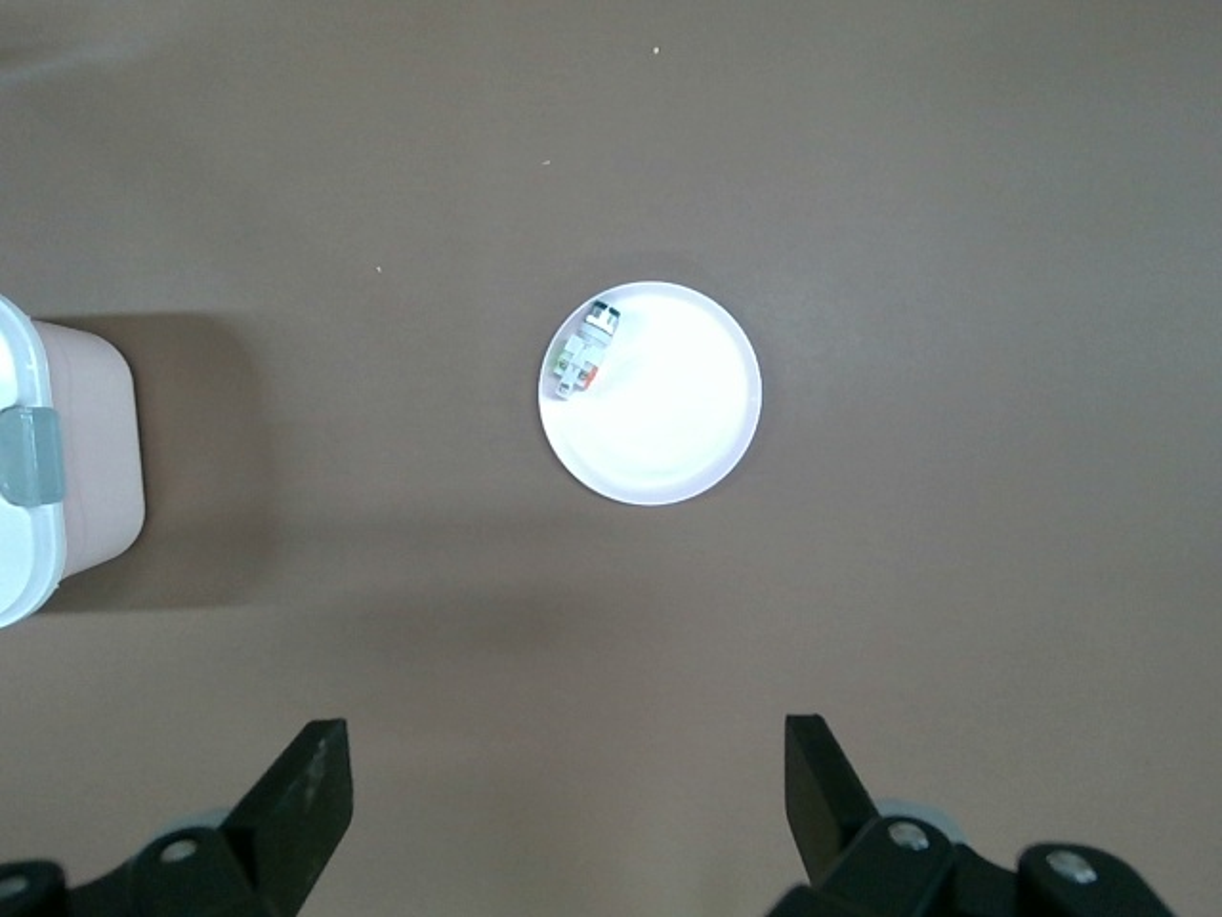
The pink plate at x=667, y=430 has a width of 18.5 centimetres.
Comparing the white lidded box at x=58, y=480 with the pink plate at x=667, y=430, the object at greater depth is the pink plate.
